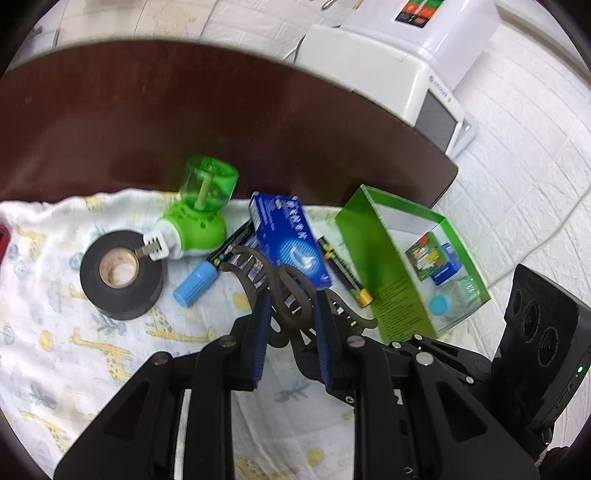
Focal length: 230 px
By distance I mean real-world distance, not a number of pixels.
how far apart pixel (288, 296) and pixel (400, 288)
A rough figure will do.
14 centimeters

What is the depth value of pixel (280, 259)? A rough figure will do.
19 centimeters

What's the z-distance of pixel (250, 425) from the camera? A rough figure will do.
12 centimeters

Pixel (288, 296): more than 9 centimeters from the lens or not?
Yes

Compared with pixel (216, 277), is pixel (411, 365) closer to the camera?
Yes

